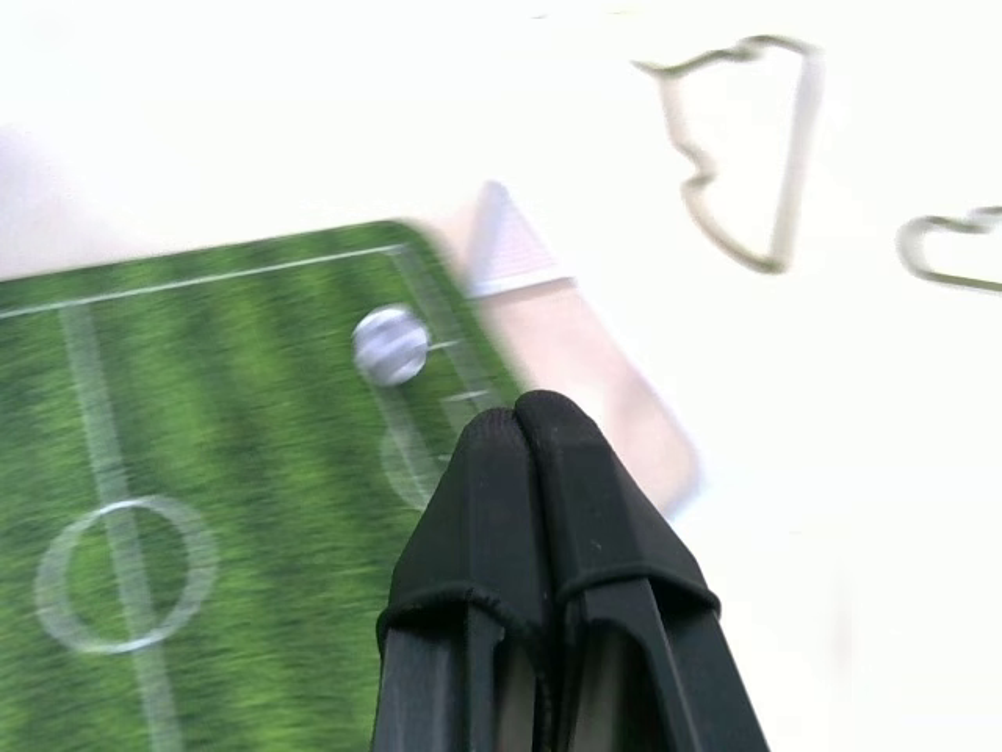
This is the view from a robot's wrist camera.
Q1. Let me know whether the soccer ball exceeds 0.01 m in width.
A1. Yes.

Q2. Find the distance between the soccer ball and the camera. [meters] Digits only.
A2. 0.193

